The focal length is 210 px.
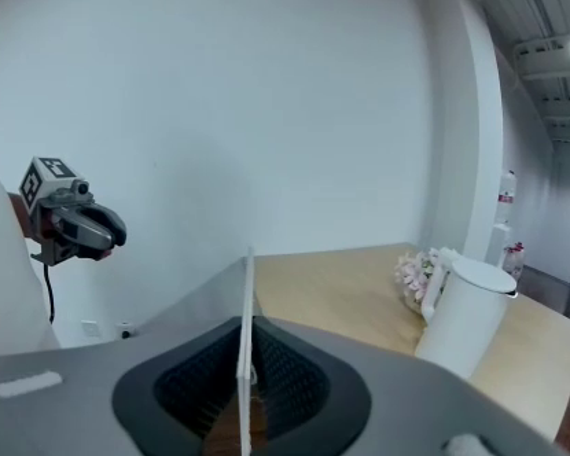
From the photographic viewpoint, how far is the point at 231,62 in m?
0.655

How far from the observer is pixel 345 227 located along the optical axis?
1.021m

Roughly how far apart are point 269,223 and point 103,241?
0.700 m

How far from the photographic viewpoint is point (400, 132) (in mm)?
994

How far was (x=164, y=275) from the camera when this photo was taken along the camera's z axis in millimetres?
795

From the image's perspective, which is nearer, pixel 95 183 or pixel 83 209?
pixel 83 209

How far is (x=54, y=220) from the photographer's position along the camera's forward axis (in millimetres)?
182

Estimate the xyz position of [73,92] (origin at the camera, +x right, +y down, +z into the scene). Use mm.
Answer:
(-812, -540, 462)

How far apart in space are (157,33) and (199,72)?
255 mm

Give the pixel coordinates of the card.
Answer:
(247, 320)

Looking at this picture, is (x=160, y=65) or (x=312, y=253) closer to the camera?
(x=160, y=65)

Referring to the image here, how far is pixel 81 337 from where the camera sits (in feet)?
2.368

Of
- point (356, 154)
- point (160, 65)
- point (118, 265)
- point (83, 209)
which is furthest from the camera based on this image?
point (356, 154)

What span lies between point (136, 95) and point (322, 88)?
76.3cm

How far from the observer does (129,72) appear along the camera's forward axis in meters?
0.530

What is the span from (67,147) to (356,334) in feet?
3.875

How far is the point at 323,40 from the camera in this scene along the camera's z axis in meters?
0.741

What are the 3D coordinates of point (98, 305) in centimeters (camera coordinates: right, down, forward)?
(-87.0, 39.2, 72.0)
